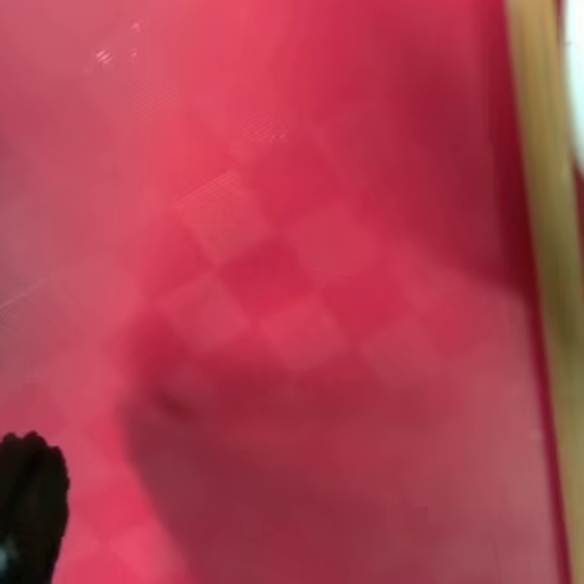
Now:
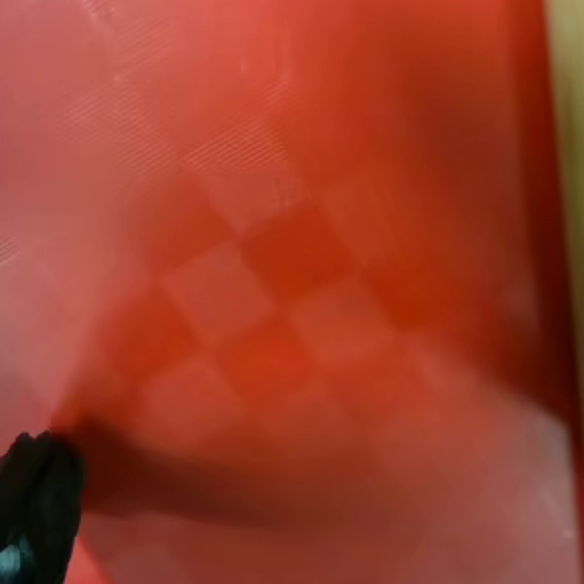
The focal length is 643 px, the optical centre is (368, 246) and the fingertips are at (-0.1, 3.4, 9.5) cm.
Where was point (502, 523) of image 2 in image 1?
[475, 422]
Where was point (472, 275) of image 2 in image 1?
[443, 194]
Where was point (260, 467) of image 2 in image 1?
[264, 374]
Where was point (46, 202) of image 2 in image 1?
[73, 138]
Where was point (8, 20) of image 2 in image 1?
out of view
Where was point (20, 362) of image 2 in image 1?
[52, 281]
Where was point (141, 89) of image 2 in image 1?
[156, 34]
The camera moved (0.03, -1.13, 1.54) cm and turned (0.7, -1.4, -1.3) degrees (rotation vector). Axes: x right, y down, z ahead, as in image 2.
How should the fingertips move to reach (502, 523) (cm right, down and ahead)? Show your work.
In image 1: (475, 422)
Lens distortion: small
Without the rotation = (475, 422) rotated by (-0.7, 1.4, 1.3) degrees = (487, 434)
Shift in y = 434 - 523 = -89 px
Pixels from centre = 434 - 246 = 188 px
Depth = (focal length * move down - pixels from centre * move ahead) / shift = (643 * (-1.13) - 188 * 1.54) / (-89) = (-726.59 - 289.52) / (-89) = -1016.11 / (-89) = 11.4 cm
Right of the camera = (x - centre x) * depth / focal length = (502 - 368) * 11.4 / 643 = 2.4 cm
Down from the camera = (y - centre y) * depth / focal length = (523 - 246) * 11.4 / 643 = 4.9 cm
From the fingertips = (right, down, depth) - fingertips = (2.4, 4.9, 11.4) - (-0.1, 3.4, 9.5) = (2.5, 1.5, 1.9) cm
Would closing now pinch that exact spot? no
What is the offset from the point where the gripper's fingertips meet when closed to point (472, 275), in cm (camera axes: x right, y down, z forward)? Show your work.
In image 1: (443, 194)
Lens distortion: small
Without the rotation = (443, 194) rotated by (-0.7, 1.4, 1.3) degrees = (460, 204)
Shift in y = 204 - 275 = -71 px
Pixels from centre = 204 - 246 = -42 px
Depth = (focal length * move down - pixels from centre * move ahead) / shift = (643 * (-1.13) - (-42) * 1.54) / (-71) = (-726.59 - (-64.68)) / (-71) = -661.91 / (-71) = 9.3 cm
Right of the camera = (x - centre x) * depth / focal length = (472 - 368) * 9.3 / 643 = 1.5 cm
Down from the camera = (y - centre y) * depth / focal length = (275 - 246) * 9.3 / 643 = 0.4 cm
From the fingertips = (right, down, depth) - fingertips = (1.5, 0.4, 9.3) - (-0.1, 3.4, 9.5) = (1.6, -3.0, -0.2) cm
Would closing now pinch that exact spot? no
